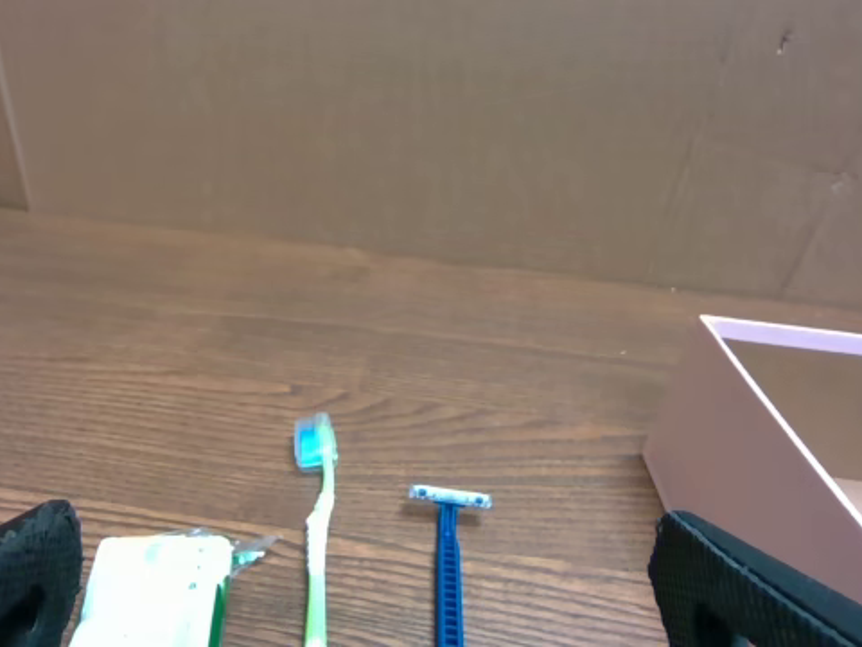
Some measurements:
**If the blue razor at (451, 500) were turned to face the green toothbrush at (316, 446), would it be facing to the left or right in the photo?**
Left.

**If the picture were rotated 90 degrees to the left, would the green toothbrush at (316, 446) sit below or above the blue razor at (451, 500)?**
Below.

